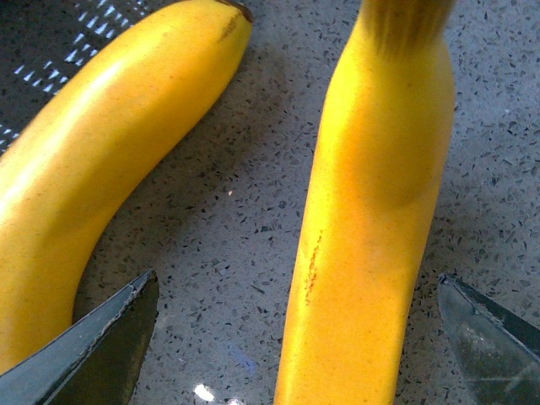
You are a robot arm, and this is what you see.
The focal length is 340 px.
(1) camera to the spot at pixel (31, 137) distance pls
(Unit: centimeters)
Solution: Estimated at 10.9 centimeters.
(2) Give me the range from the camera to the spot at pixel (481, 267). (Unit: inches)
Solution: Looks like 5.0 inches.
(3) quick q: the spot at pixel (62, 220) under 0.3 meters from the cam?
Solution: Yes
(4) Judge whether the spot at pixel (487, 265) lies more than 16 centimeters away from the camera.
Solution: No
